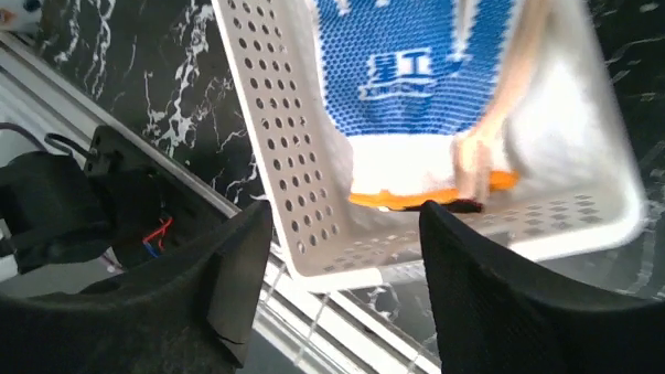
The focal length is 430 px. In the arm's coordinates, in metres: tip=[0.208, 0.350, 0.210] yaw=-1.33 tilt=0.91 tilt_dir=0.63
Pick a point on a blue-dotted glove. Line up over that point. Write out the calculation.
Blue-dotted glove: at (413, 41)
Where the gripper would land: (445, 175)
Offset right in the picture ≈ -0.025 m
Offset up in the picture ≈ 0.087 m
Picture right, in the arm's axes = (cos(yaw), sin(yaw)) = (cos(-1.33), sin(-1.33)) = (0.238, -0.971)
Picture up, in the arm's axes = (-sin(yaw), cos(yaw)) = (0.971, 0.238)
Move = offset right * picture right + offset up * picture up = -0.025 * (0.238, -0.971) + 0.087 * (0.971, 0.238) = (0.079, 0.045) m
Target = tip + move = (0.208, 0.350) + (0.079, 0.045) = (0.287, 0.395) m
Distance to move = sqrt(0.079^2 + 0.045^2) = 0.091 m
Lined up before the move (within 0.02 m)? 0.091 >= 0.02, so no
